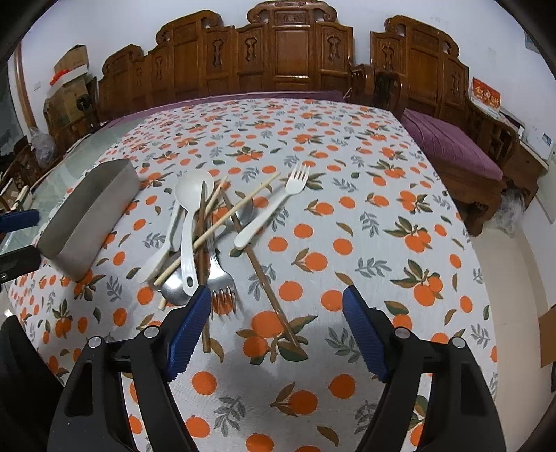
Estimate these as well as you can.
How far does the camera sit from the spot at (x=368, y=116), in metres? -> around 0.470m
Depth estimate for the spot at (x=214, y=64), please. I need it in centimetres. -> around 98.6cm
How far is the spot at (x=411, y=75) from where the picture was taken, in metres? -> around 0.801m
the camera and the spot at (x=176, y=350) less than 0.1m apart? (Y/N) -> Y
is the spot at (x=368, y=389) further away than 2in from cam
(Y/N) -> Y
